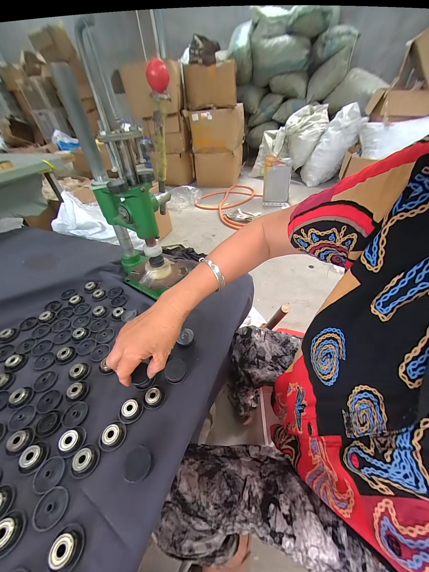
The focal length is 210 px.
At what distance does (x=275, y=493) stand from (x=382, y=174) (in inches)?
16.65

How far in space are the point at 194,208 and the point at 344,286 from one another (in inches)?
81.73

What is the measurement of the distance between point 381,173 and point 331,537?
44.5 centimetres

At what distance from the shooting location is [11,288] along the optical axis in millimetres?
575

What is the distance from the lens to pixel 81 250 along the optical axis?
631mm

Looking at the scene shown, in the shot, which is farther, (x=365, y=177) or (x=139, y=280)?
(x=139, y=280)

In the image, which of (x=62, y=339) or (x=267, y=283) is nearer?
(x=62, y=339)

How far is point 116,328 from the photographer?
420mm

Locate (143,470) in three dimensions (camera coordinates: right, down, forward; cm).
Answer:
(-8.3, 21.7, 24.5)

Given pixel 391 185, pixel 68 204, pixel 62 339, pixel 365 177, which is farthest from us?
pixel 68 204

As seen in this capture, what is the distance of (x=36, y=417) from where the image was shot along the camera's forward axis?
30.4 centimetres

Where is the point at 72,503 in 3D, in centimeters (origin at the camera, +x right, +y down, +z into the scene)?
(-16.2, 24.7, 23.7)

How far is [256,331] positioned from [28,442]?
1.353 feet

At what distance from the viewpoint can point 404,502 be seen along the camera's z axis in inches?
6.91

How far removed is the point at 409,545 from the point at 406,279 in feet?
0.69

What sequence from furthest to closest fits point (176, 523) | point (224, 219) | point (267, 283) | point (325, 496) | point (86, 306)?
point (224, 219), point (267, 283), point (86, 306), point (176, 523), point (325, 496)

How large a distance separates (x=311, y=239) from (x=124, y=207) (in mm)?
328

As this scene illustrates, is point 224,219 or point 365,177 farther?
point 224,219

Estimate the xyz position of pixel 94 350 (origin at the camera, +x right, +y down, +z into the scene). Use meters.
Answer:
(-0.219, 0.118, 0.379)

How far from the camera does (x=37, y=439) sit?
28.3cm

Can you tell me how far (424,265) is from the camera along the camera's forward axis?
0.17 meters

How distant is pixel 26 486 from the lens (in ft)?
0.82

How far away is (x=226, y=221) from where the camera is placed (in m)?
1.86
